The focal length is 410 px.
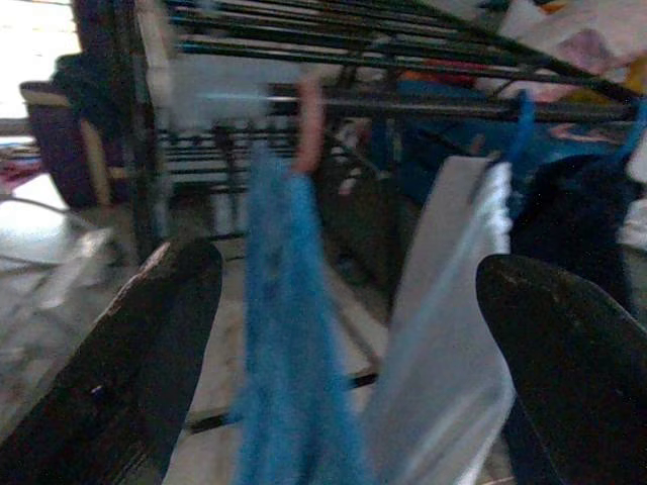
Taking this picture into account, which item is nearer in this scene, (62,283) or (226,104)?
(226,104)

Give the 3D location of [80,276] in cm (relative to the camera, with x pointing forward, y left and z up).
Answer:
(102.0, 61.4, -8.7)

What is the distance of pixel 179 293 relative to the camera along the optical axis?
0.074 m

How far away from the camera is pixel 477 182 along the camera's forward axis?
1.286 ft

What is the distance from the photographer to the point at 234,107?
0.231 meters

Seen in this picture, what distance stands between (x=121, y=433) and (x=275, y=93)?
0.219m

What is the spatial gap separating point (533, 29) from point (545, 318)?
1160 millimetres

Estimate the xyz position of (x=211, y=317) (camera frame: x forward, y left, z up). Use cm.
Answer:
(9.6, 2.7, -1.8)

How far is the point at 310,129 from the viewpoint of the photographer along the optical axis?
25.5 cm

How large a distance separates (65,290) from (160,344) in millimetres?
1077

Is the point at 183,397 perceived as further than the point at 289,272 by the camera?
No

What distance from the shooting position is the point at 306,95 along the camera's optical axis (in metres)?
0.250

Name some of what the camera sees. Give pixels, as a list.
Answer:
- blue hook [521, 121]
- pink hanger hook [307, 127]

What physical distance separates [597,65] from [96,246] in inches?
51.13

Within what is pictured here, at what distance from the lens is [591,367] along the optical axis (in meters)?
0.065

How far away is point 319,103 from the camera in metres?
0.255

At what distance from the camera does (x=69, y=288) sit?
0.975 metres

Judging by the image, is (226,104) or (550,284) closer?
(550,284)
